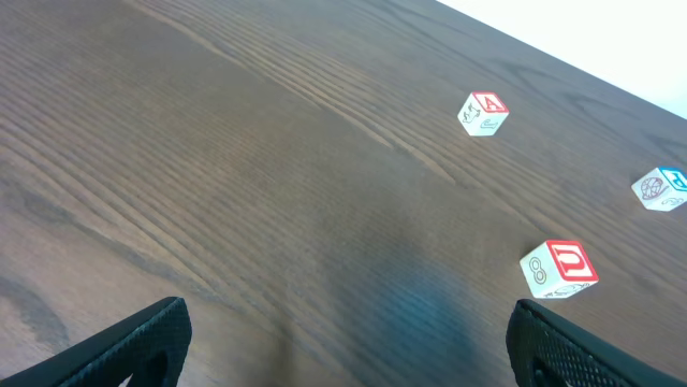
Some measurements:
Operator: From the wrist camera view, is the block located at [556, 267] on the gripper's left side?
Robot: No.
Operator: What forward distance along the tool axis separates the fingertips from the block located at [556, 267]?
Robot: Still 11.5 centimetres.
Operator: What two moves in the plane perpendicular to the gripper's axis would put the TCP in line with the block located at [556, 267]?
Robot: Shift 14.1 centimetres to the right and 7.3 centimetres down.
